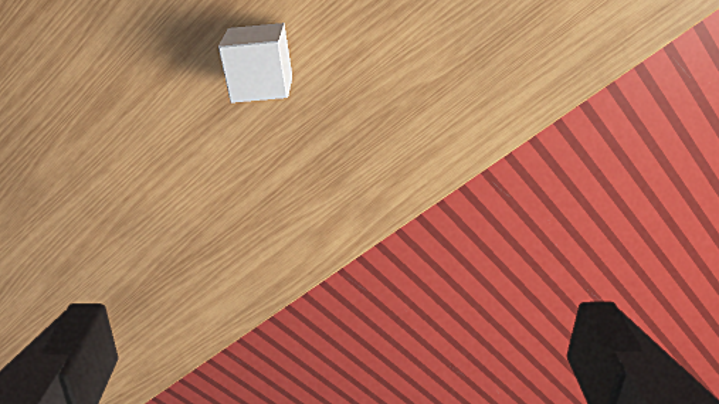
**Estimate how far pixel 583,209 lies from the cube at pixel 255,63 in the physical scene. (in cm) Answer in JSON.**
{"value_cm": 94.2}

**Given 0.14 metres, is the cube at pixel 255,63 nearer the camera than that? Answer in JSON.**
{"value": false}

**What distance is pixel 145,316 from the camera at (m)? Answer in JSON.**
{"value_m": 0.426}

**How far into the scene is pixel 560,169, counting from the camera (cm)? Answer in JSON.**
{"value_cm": 106.4}

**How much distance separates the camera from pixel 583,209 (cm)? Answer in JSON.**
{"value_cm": 111.1}

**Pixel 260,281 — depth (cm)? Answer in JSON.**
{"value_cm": 40.9}

